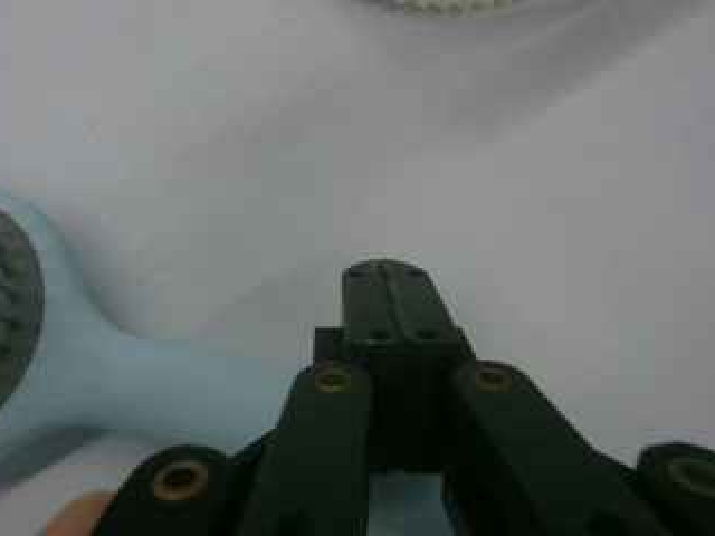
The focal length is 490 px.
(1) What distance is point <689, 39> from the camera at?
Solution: 16.7 cm
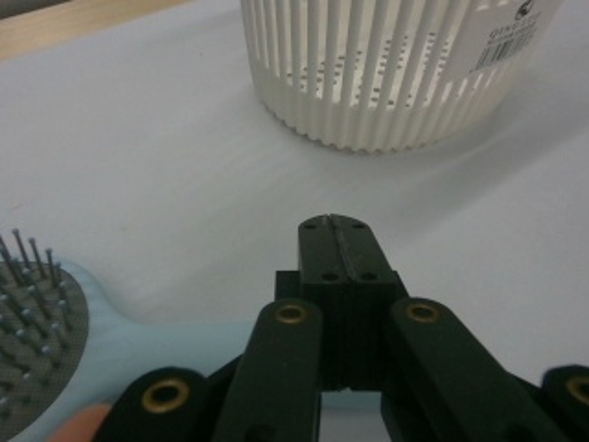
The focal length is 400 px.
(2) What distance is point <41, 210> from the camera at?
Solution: 17.8 cm
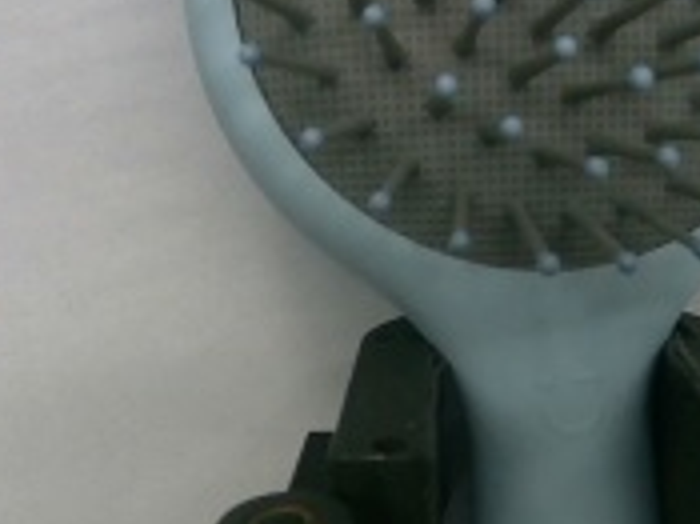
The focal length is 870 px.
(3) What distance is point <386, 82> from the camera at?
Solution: 8.1 cm
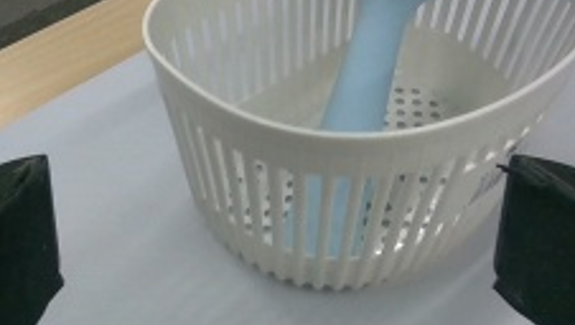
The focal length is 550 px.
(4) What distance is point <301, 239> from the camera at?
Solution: 18.6 cm
